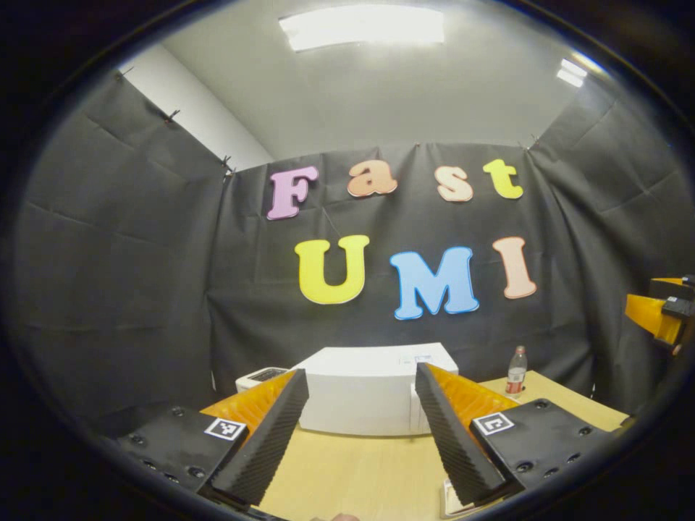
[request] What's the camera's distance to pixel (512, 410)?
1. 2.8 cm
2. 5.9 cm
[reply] 2.
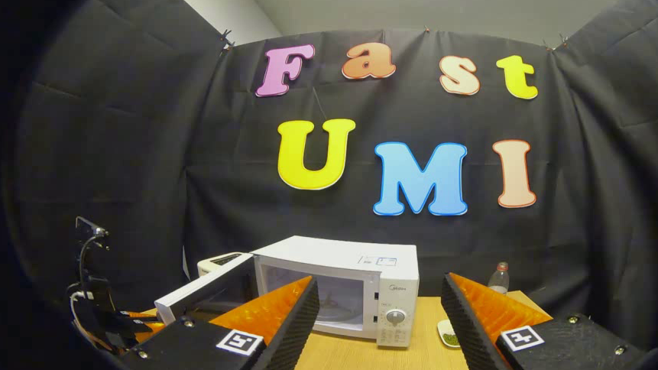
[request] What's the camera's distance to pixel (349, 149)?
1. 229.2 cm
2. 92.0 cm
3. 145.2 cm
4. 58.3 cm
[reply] 2.
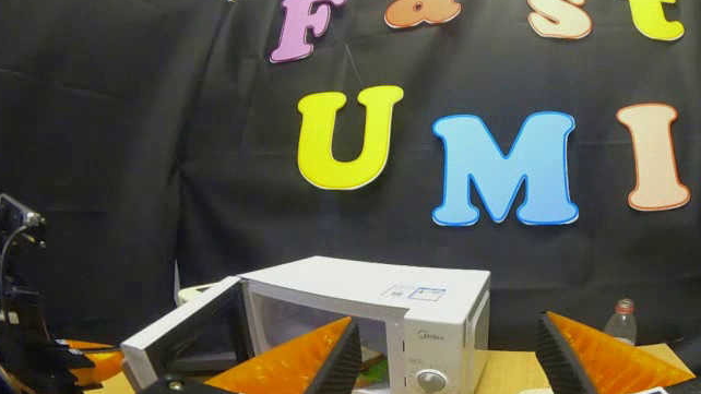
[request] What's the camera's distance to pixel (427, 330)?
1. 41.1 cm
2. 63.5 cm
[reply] 1.
